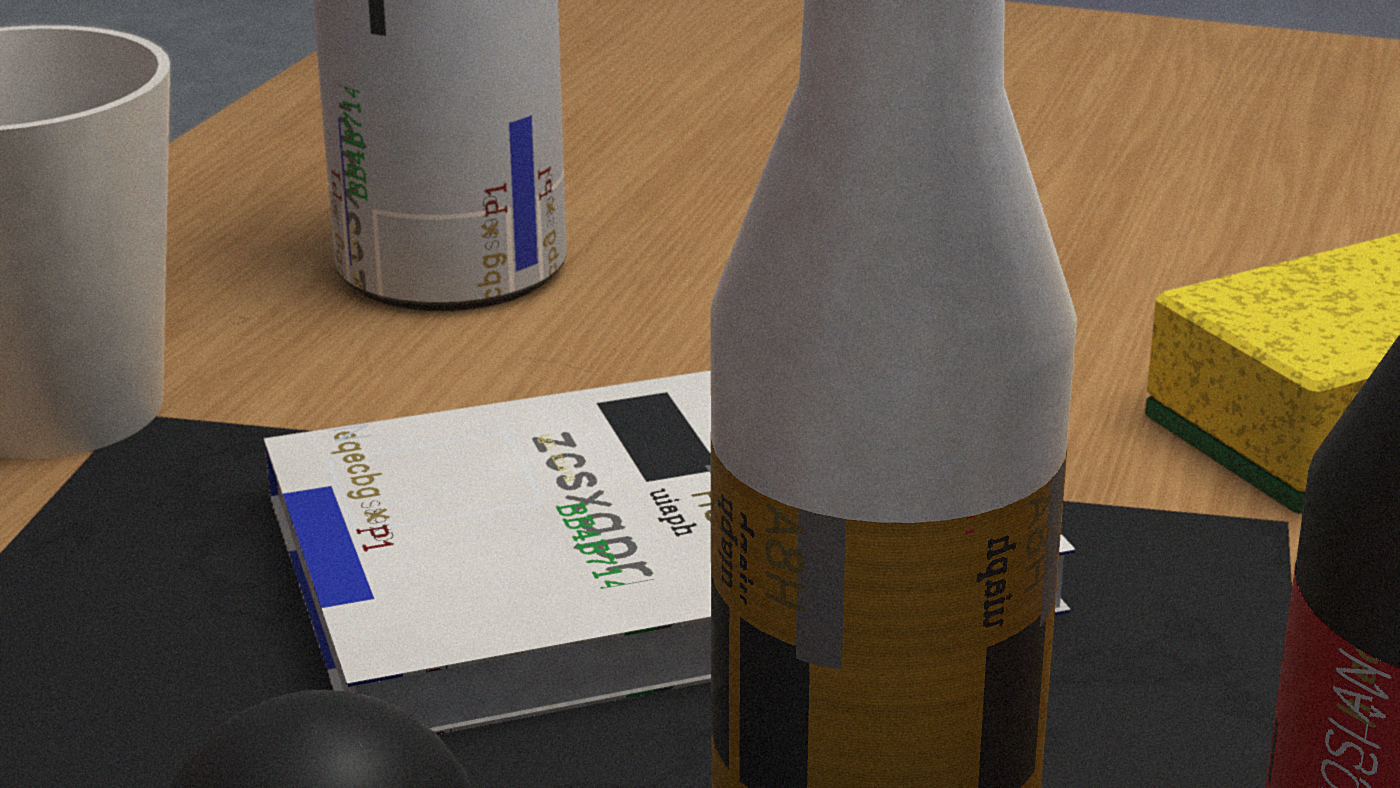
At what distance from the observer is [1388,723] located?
34.3 centimetres

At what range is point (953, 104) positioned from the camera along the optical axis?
0.342m

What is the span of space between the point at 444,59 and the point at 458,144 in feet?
0.088

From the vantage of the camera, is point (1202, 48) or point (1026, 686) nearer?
point (1026, 686)

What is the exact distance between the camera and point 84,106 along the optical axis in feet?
2.099

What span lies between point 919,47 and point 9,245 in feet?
1.054

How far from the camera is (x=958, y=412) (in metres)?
0.349

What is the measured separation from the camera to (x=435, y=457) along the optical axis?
22.83 inches

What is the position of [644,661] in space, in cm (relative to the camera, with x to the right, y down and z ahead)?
(-1.3, 6.1, 51.4)

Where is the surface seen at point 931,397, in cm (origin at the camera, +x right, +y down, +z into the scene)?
(3.5, 0.1, 34.7)

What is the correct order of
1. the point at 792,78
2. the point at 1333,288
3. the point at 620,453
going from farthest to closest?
the point at 792,78 → the point at 1333,288 → the point at 620,453

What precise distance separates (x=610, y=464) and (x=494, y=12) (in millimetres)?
159

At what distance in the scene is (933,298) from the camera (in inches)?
13.57

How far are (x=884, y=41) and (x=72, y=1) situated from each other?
3.094m

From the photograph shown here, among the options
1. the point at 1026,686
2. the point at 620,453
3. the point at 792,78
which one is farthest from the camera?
the point at 792,78

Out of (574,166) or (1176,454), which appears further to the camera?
(574,166)

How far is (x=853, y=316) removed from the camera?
0.346 metres

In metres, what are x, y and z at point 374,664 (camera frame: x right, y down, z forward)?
(-0.071, 0.059, 0.496)

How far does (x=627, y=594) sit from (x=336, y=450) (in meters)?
0.104

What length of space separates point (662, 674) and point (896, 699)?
15.1 cm

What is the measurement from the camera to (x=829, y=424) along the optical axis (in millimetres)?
351

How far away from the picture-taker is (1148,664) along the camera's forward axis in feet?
1.725

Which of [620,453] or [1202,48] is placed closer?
[620,453]
